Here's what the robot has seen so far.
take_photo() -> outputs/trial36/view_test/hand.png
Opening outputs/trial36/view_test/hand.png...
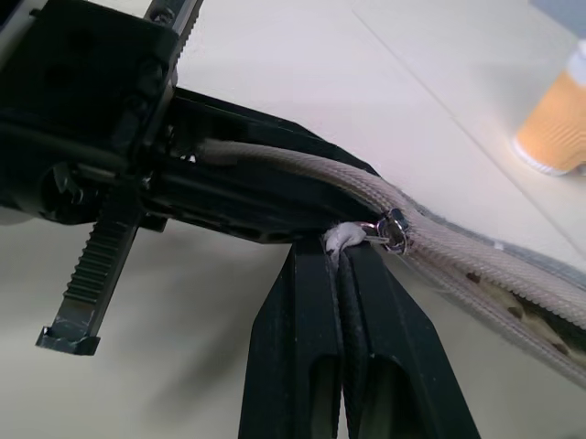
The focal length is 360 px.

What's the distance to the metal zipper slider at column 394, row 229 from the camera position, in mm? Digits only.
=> 89
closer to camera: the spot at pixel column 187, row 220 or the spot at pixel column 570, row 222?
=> spot at pixel column 187, row 220
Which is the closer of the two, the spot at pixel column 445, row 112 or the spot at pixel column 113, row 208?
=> spot at pixel column 113, row 208
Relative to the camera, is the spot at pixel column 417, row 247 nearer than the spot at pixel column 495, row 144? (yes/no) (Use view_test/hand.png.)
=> yes
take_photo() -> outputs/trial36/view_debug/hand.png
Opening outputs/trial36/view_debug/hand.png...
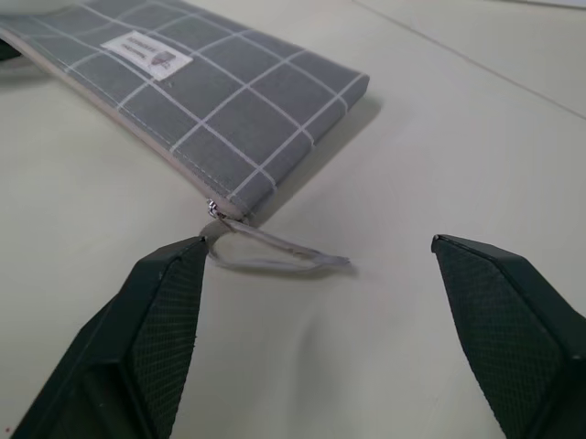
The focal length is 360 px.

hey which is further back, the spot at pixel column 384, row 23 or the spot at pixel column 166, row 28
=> spot at pixel column 384, row 23
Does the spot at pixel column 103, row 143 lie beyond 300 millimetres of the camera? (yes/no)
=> no
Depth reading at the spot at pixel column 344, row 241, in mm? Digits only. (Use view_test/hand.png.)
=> 81
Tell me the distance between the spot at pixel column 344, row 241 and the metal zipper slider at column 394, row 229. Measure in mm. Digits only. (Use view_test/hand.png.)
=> 16
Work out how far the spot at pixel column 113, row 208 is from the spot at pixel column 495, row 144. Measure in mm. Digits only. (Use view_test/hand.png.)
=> 321
